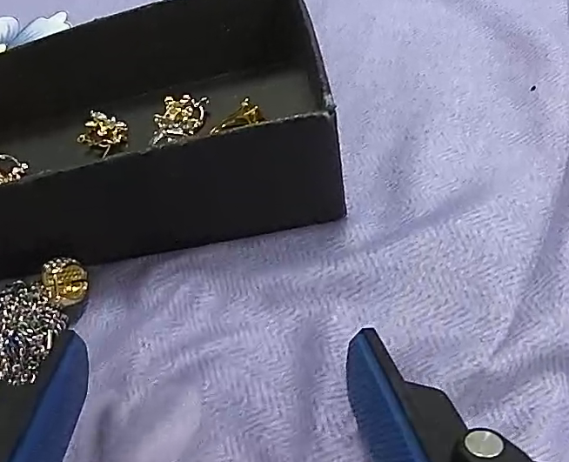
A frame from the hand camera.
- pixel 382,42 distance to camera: 0.216 m
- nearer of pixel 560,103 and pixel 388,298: pixel 388,298
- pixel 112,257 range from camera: 0.168 m
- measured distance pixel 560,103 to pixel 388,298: 0.097 m
